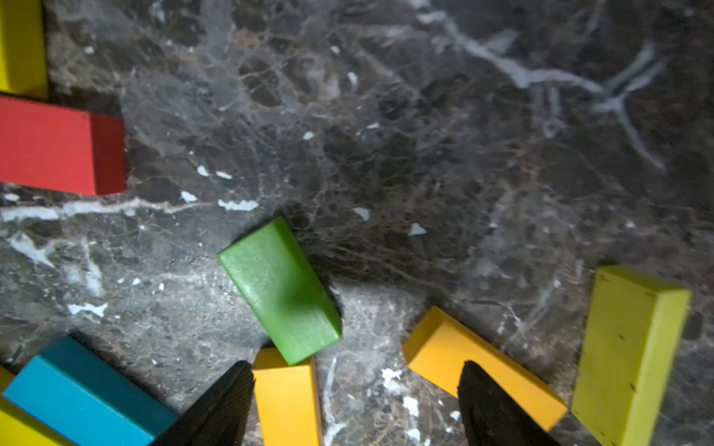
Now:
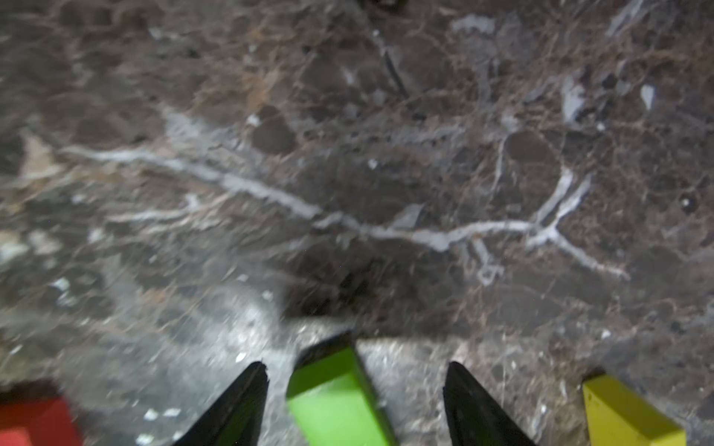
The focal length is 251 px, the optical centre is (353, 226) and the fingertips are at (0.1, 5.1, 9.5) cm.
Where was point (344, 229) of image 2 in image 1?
[443, 32]
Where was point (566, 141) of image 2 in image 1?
[658, 14]
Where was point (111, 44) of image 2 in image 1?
out of view
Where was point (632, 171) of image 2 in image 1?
[701, 68]
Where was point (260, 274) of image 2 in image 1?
[353, 52]
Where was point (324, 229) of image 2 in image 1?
[425, 24]
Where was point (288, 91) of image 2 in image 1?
out of view
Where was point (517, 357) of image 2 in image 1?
[551, 222]
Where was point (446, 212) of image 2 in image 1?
[536, 49]
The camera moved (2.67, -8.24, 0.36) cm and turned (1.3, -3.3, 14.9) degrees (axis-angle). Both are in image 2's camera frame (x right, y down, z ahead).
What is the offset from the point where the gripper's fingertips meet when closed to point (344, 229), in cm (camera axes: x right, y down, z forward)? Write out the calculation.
Match in image 1: (443, 32)
Lens distortion: small
Corrected for the turn = (443, 32) rotated by (-1.3, 3.3, -14.9) degrees = (405, 20)
Parallax in y = 20 - 229 = -209 px
Pixels from centre = 20 - 226 = -206 px
Depth = (focal length * move down - pixels from centre * move ahead) / parallax = (251 * (-8.24) - (-206) * 0.36) / (-209) = (-2068.24 - (-74.16)) / (-209) = -1994.08 / (-209) = 9.5 cm
Right of the camera = (x - centre x) * depth / focal length = (344 - 353) * 9.5 / 251 = -0.3 cm
Down from the camera = (y - centre y) * depth / focal length = (229 - 226) * 9.5 / 251 = 0.1 cm
From the fingertips = (right, down, depth) - fingertips = (-0.3, 0.1, 9.5) - (0.1, 5.1, 9.5) = (-0.4, -5.0, 0.0) cm
Between the fingers? no
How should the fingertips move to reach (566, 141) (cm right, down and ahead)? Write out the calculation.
Match in image 1: (658, 14)
Lens distortion: small
Corrected for the turn = (658, 14) rotated by (-1.3, 3.3, -14.9) degrees = (619, -66)
Parallax in y = -66 - 141 = -207 px
Pixels from centre = -66 - 226 = -292 px
Depth = (focal length * move down - pixels from centre * move ahead) / parallax = (251 * (-8.24) - (-292) * 0.36) / (-207) = (-2068.24 - (-105.12)) / (-207) = -1963.12 / (-207) = 9.5 cm
Right of the camera ~ 8.1 cm
Down from the camera ~ -3.0 cm
From the fingertips = (right, down, depth) - fingertips = (8.1, -3.0, 9.5) - (0.1, 5.1, 9.5) = (8.0, -8.1, 0.0) cm
Between the fingers? no
